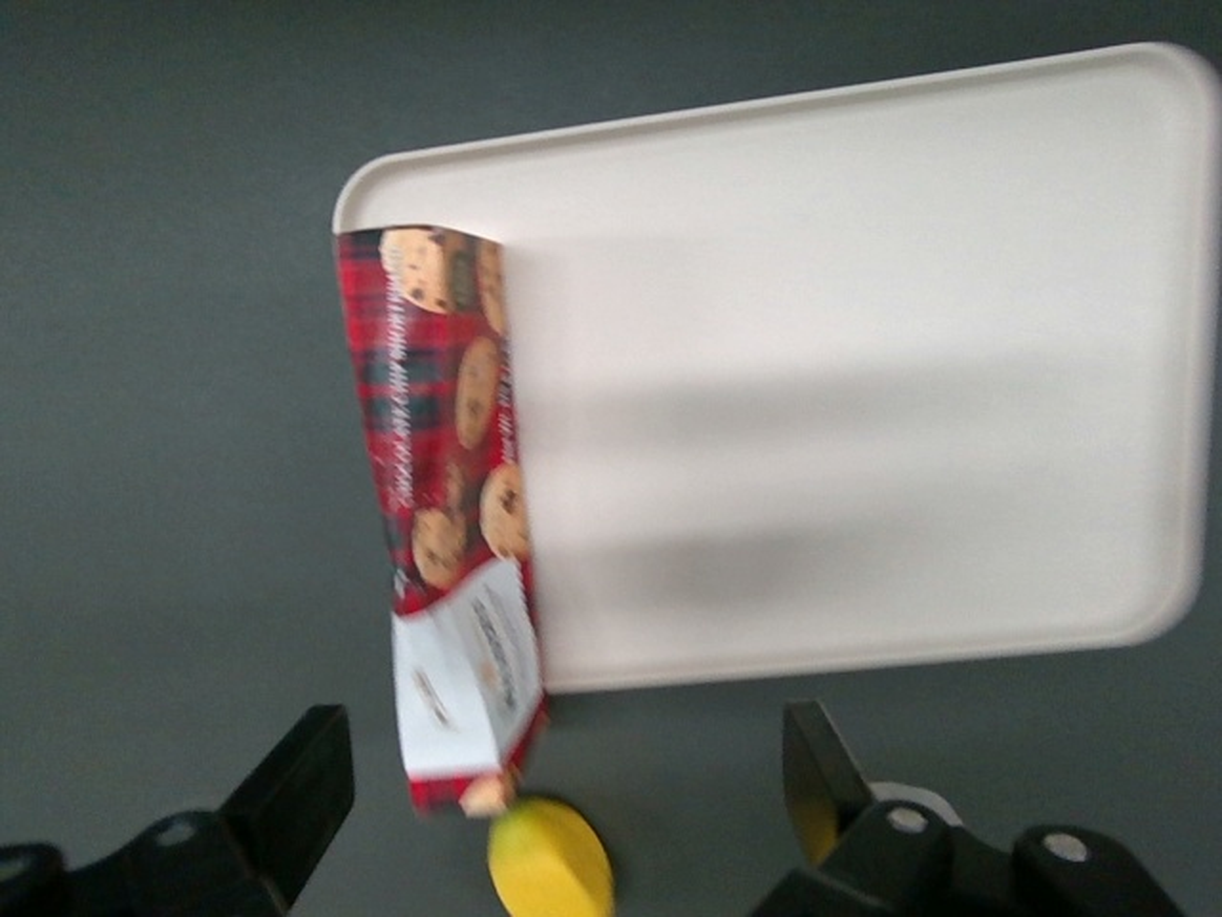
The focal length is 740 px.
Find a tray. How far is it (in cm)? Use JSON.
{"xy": [860, 383], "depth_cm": 34.3}
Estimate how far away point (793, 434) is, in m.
0.351
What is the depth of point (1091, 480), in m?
0.344
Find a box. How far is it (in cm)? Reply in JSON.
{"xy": [449, 478], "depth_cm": 29.7}
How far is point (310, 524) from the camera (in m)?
0.380
